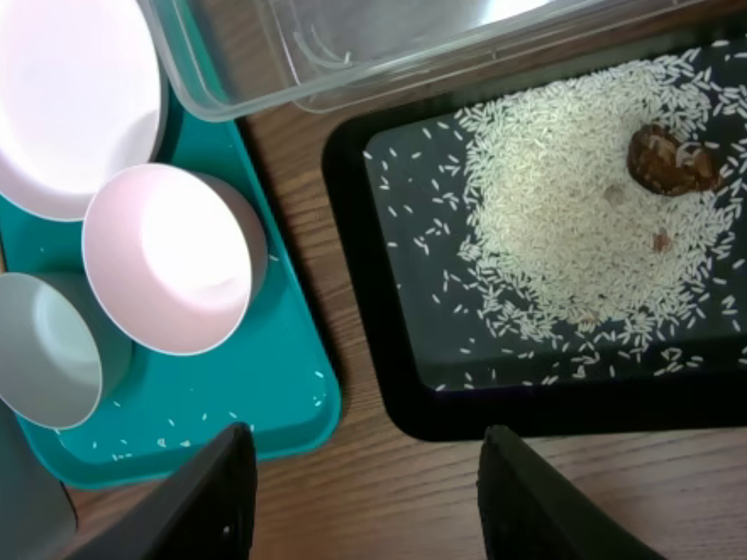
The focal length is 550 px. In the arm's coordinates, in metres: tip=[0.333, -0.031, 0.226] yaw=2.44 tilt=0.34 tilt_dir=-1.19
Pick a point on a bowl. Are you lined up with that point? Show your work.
Bowl: at (175, 241)
Spot straight below the gripper: (488, 211)
Offset right in the image ≈ -0.201 m
Offset up in the image ≈ -0.031 m
Image right, in the arm's axes = (cos(yaw), sin(yaw)) = (cos(2.44), sin(2.44)) = (-0.764, 0.645)
Image up, in the arm's axes = (-sin(yaw), cos(yaw)) = (-0.645, -0.764)
Move = offset right * image right + offset up * image up = -0.201 * (-0.764, 0.645) + (-0.031) * (-0.645, -0.764) = (0.174, -0.106) m
New position = tip + move = (0.333, -0.031) + (0.174, -0.106) = (0.507, -0.137) m
Length of the move = sqrt(0.174^2 + (-0.106)^2) = 0.204 m
Lined up (within 0.02 m)? 0.204 >= 0.02, so no
